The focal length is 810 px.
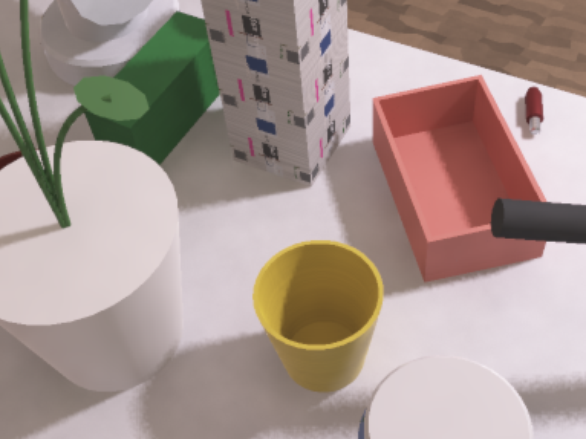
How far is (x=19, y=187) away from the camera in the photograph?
0.509 metres

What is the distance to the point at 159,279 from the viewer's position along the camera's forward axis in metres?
0.474

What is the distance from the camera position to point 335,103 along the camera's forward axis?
642 millimetres

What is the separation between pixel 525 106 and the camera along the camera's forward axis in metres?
0.680

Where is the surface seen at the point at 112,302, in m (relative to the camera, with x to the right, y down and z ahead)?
(-0.101, 0.046, 0.450)

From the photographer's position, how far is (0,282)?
0.464m

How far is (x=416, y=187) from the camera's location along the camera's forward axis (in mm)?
642

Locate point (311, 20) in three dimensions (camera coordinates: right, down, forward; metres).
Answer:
(0.012, -0.132, 0.549)

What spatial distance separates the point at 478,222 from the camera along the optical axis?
617 millimetres

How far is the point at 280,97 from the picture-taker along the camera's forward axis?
1.935ft
